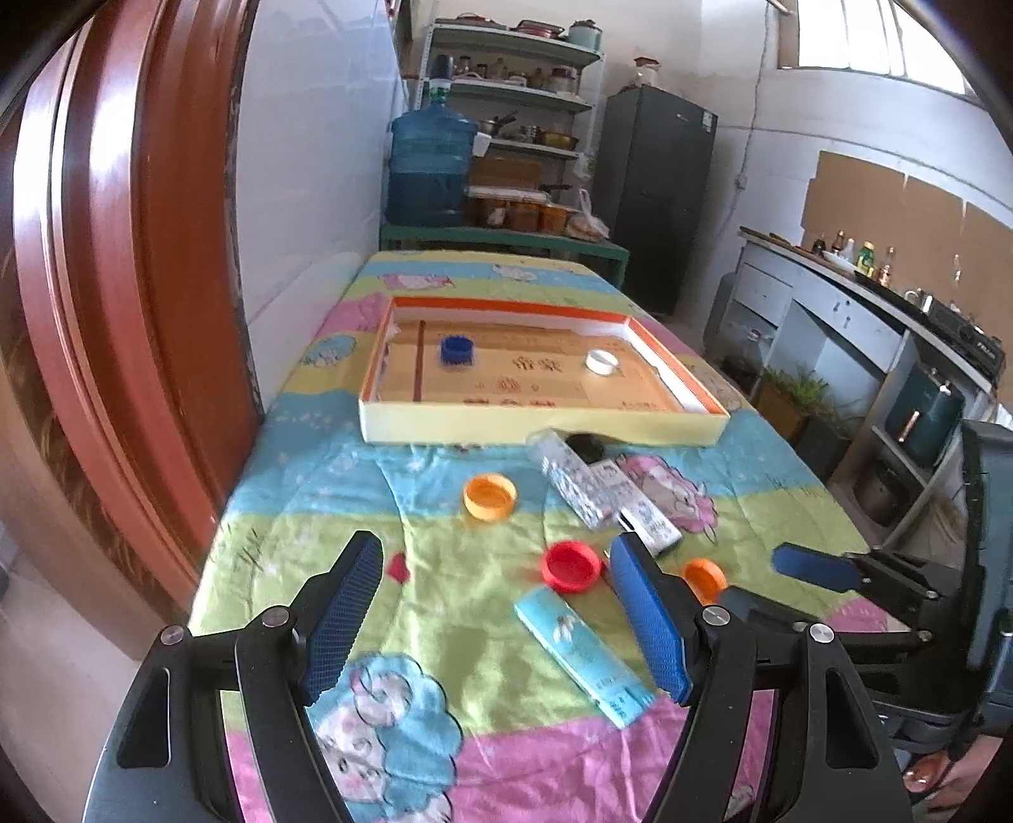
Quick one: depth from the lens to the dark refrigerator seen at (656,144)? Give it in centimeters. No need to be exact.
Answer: It's about 163cm away.
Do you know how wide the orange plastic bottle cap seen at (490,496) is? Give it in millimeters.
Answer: I'd estimate 33mm.
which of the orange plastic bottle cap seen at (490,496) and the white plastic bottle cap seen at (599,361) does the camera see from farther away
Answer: It's the white plastic bottle cap.
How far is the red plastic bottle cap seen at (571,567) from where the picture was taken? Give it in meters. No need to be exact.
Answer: The camera is 0.20m from the red plastic bottle cap seen at (571,567).
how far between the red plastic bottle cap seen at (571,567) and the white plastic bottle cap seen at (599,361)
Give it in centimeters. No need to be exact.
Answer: Straight line: 25cm.
